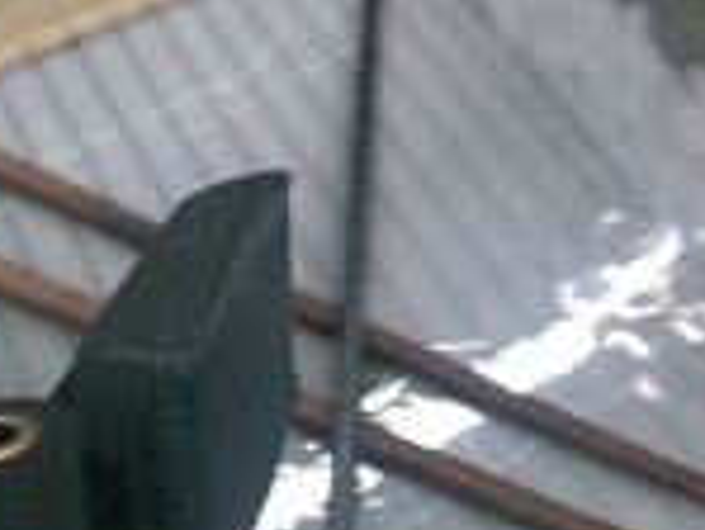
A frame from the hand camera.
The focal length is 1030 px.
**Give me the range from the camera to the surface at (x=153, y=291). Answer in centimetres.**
The depth is 8.0 centimetres.

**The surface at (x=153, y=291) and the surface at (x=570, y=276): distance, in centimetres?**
14.8 centimetres

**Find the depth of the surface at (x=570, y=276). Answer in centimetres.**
That's 21.4 centimetres.

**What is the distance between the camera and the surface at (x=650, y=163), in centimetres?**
22.6 centimetres from the camera.

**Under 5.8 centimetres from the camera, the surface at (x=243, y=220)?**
no

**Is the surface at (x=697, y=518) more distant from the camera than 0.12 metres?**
yes

